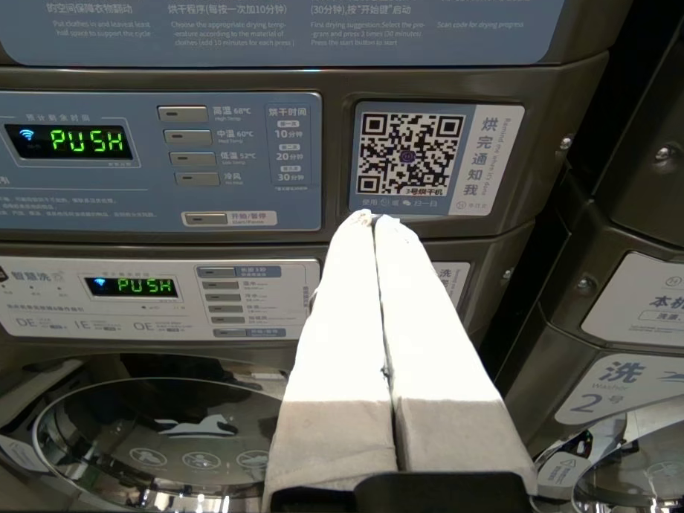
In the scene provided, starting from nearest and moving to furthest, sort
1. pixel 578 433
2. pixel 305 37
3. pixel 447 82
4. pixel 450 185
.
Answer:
pixel 305 37
pixel 447 82
pixel 450 185
pixel 578 433

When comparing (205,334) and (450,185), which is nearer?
(450,185)

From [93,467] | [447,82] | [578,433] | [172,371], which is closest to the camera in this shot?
[447,82]

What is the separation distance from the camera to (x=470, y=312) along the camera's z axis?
1.445 ft

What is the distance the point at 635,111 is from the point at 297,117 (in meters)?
0.237

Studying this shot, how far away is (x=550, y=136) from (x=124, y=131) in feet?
0.855

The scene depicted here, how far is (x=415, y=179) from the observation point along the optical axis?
1.064ft

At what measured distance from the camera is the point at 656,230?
37.1 centimetres

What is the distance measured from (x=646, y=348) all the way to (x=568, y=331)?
0.070m

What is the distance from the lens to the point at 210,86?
0.264 metres

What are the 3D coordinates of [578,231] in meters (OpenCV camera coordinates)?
(0.201, -0.021, 0.422)

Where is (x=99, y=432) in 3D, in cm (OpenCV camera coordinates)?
(-32.0, 23.2, 63.4)

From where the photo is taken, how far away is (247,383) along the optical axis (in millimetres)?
530

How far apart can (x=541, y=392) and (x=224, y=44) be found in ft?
1.593

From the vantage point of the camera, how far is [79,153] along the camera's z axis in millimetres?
293

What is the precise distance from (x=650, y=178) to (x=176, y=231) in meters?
0.335

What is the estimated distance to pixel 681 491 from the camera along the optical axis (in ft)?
2.461

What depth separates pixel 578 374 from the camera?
0.505m

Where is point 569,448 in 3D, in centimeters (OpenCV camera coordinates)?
(29.3, 24.7, 63.2)

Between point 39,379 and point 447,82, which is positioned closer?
point 447,82

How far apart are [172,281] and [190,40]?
0.196 m

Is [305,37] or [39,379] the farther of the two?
[39,379]

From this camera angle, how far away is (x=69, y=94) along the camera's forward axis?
26.4 centimetres
